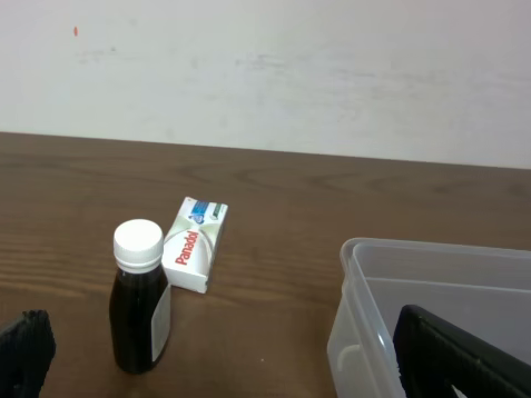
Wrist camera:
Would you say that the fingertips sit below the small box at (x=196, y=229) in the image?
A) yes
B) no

A) yes

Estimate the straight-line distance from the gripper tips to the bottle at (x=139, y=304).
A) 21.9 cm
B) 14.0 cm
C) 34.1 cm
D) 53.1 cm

B) 14.0 cm

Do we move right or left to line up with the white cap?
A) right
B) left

B) left

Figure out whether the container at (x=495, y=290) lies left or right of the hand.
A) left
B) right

B) right

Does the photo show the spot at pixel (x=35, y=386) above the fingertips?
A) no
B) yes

A) no

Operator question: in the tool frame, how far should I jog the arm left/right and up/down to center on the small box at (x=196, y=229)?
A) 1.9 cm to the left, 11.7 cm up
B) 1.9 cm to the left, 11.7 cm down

B) 1.9 cm to the left, 11.7 cm down

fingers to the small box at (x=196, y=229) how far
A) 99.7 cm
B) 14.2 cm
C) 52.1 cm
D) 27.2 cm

D) 27.2 cm

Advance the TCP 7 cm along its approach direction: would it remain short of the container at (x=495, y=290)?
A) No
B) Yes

B) Yes

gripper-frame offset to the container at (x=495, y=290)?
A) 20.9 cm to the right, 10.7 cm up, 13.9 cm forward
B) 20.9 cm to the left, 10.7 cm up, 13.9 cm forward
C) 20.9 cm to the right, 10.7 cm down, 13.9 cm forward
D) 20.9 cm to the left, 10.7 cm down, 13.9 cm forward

C) 20.9 cm to the right, 10.7 cm down, 13.9 cm forward

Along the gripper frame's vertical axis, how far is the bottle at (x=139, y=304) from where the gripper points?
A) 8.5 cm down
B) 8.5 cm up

A) 8.5 cm down

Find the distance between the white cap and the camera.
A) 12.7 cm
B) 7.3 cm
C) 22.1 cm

C) 22.1 cm

